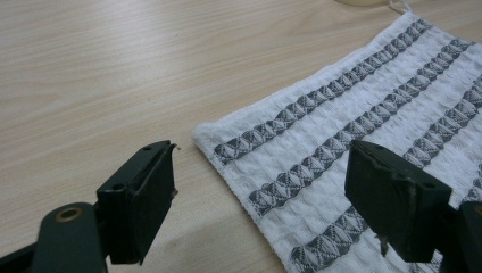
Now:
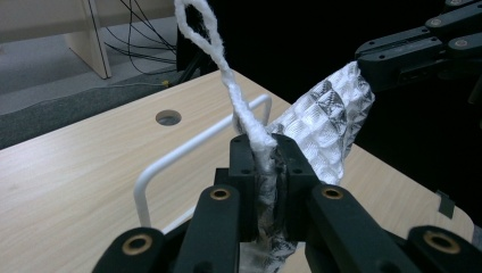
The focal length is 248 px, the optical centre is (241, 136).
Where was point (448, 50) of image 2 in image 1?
moved
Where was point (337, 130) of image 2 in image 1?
moved
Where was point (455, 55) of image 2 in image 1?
moved
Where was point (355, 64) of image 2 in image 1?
moved
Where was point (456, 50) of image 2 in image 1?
moved
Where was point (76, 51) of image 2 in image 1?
out of view
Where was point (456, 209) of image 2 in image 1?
out of view
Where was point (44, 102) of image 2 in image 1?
out of view
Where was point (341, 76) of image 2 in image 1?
moved
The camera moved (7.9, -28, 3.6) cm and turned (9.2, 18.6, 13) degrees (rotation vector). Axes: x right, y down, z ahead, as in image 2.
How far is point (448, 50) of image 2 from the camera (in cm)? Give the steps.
Match in image 1: it moved, so can't triangulate
Estimated depth ≈ 12.6 cm
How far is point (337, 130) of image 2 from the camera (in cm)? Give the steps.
Match in image 1: it moved, so can't triangulate
Estimated depth ≈ 11.1 cm
